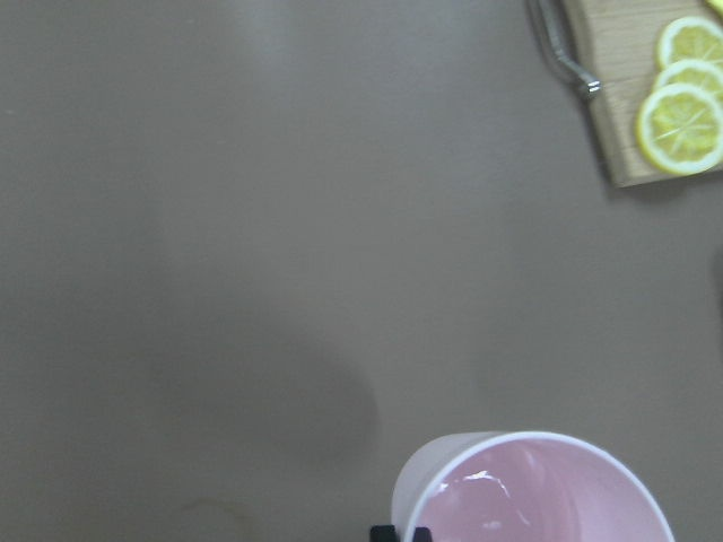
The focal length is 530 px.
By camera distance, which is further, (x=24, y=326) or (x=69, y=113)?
(x=69, y=113)

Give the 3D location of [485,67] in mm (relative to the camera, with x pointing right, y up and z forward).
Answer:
(81, 137, 348)

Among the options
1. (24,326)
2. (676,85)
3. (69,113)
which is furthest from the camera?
(676,85)

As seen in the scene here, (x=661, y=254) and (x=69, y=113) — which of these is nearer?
(x=69, y=113)

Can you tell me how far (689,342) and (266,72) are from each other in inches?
12.42

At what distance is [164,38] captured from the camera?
0.325 m

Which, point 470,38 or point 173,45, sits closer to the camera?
point 173,45

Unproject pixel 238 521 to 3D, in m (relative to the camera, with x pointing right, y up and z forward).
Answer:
(-0.065, -0.131, 0.279)

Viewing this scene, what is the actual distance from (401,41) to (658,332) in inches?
9.77

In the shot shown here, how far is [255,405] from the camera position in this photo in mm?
291

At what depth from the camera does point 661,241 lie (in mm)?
341

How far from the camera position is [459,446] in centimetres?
20.4

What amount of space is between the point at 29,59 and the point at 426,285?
27.2cm

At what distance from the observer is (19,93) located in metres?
0.306

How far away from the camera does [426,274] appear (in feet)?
1.042

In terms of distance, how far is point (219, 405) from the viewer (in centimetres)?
28.9

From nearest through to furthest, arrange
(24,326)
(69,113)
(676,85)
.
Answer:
(24,326)
(69,113)
(676,85)

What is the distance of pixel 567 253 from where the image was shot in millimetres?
331

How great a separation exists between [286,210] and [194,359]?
10.0 centimetres

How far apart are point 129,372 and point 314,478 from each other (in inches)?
4.59

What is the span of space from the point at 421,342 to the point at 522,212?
105 mm

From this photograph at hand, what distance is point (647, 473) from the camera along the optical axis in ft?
1.022

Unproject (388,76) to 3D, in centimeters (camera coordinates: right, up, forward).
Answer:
(1.7, 12.8, 34.0)
